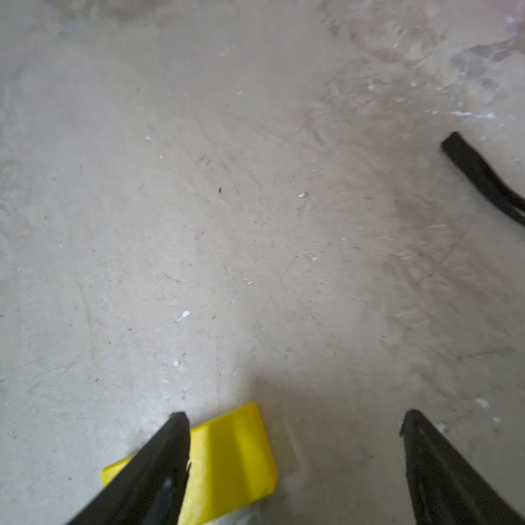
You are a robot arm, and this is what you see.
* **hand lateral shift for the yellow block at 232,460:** left 21 millimetres
